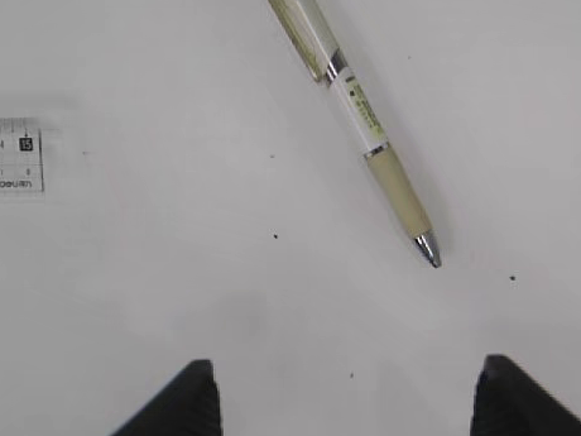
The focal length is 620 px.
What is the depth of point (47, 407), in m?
0.266
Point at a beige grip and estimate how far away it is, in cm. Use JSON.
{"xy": [385, 164], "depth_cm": 24.4}
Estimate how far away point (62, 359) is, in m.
0.263
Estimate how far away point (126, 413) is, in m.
0.267
